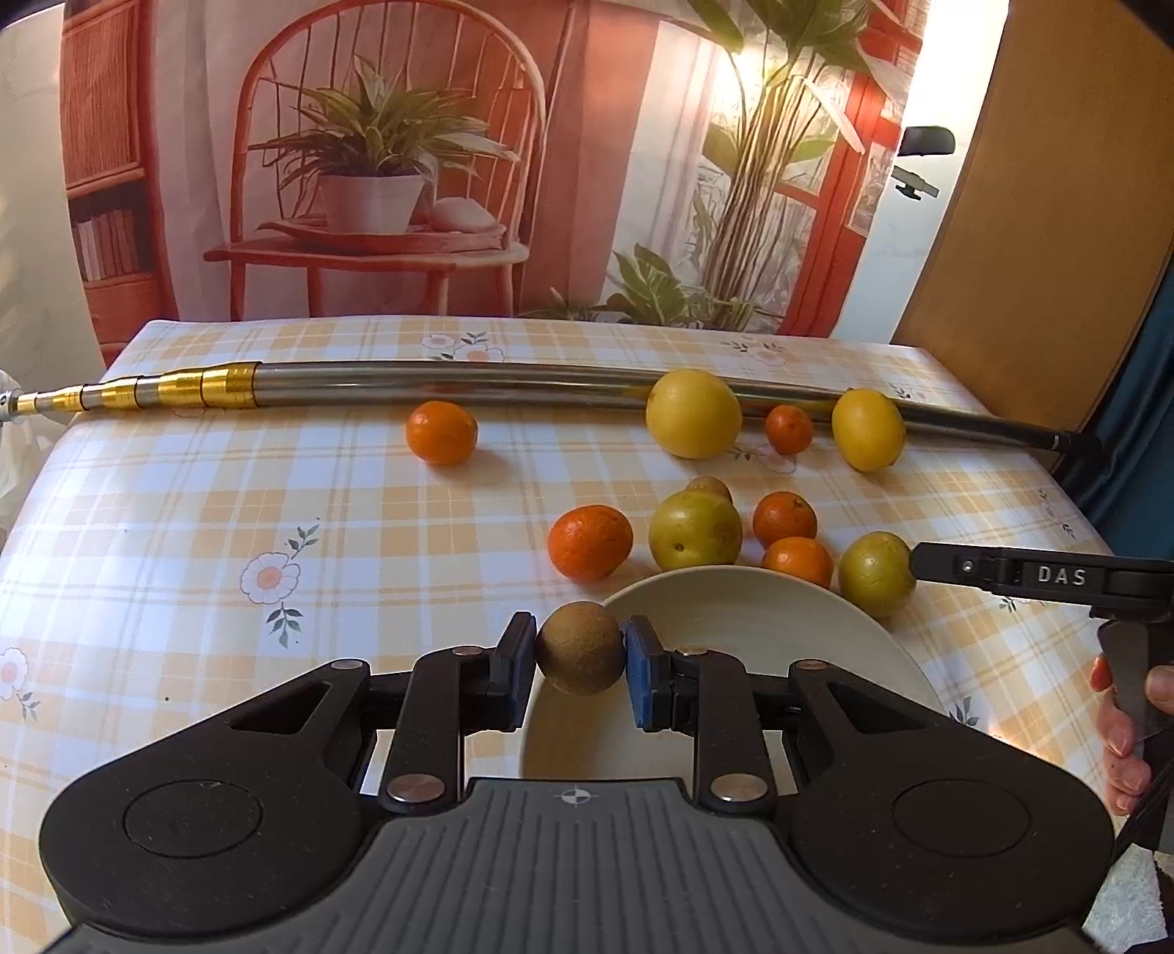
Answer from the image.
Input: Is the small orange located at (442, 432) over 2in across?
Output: Nope
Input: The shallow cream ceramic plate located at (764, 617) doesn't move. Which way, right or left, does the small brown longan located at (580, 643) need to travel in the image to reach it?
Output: Right
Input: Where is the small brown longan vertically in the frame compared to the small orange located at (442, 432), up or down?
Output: Down
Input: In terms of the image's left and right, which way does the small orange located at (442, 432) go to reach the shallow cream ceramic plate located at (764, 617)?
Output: Right
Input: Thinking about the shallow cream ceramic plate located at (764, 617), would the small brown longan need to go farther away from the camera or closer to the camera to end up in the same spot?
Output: Farther
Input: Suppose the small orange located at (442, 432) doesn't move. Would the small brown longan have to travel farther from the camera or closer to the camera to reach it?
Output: Farther
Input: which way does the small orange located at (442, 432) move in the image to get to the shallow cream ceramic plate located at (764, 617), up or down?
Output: Down
